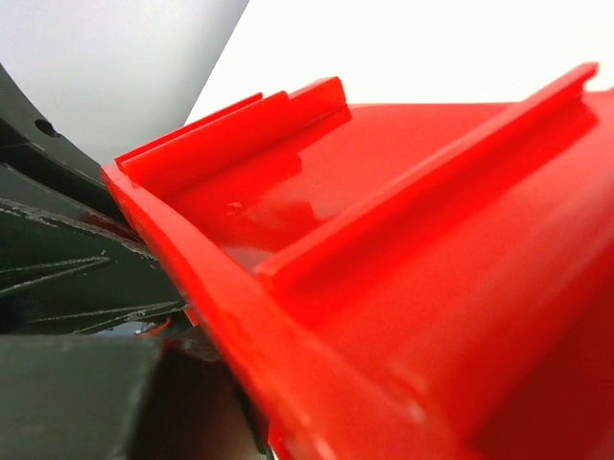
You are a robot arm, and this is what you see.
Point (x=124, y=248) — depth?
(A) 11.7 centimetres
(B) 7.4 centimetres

A

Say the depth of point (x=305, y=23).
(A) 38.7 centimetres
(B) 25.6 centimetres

A

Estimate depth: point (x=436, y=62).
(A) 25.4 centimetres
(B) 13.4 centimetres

A

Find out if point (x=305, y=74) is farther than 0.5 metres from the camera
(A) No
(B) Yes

A

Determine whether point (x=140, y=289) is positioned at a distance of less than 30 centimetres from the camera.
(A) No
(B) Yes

B

